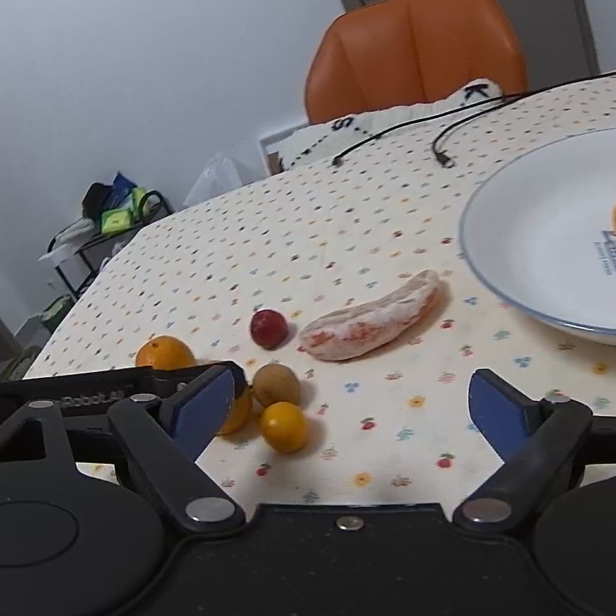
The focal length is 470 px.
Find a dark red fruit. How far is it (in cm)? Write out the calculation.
Location: (267, 327)
Endpoints: (268, 309), (268, 349)
Apparent size = 349 - 309 = 40 px
True size ≈ 2.5 cm
Distance from the camera = focal length * true size / apparent size = 470 * 2.5 / 40 = 29.4 cm
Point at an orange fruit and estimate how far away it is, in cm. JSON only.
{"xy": [281, 424], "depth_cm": 21.1}
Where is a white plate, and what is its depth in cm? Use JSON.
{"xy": [534, 230], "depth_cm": 28.1}
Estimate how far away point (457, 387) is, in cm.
21.7
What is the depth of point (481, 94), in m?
0.779
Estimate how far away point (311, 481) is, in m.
0.200
